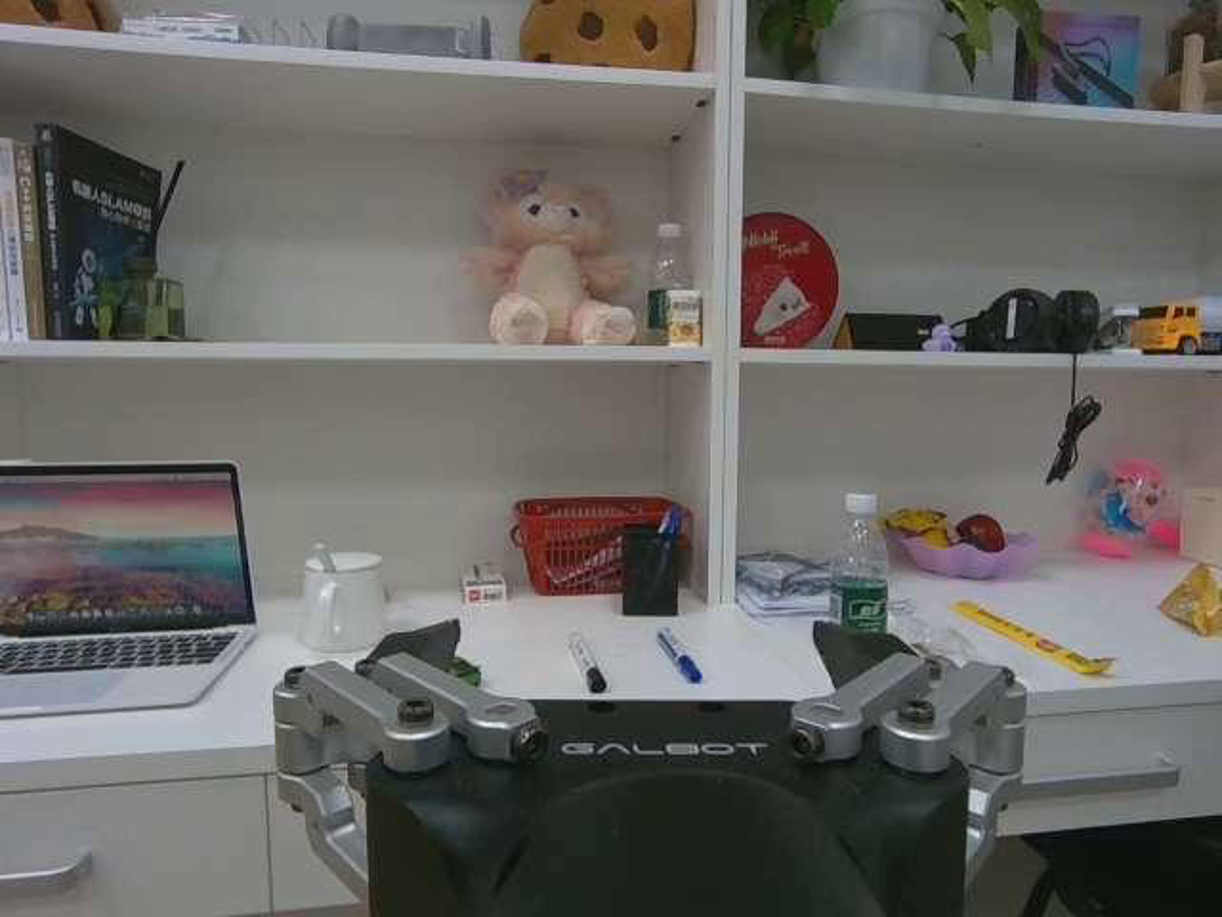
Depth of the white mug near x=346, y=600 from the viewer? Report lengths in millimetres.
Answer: That's 814 mm.
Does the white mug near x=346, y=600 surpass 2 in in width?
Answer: Yes.
